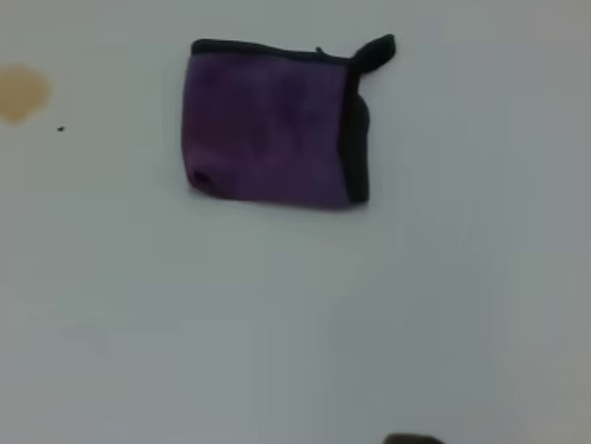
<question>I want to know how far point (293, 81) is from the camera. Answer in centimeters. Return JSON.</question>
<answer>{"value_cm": 59.1}</answer>
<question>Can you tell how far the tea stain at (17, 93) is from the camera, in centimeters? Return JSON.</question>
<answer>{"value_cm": 60.6}</answer>
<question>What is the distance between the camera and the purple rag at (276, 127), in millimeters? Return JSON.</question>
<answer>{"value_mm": 574}</answer>
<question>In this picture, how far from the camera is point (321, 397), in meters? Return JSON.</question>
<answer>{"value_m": 0.510}</answer>
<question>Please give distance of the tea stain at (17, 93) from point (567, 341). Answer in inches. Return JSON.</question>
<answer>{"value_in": 14.0}</answer>
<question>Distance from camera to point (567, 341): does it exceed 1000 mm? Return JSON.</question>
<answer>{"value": false}</answer>
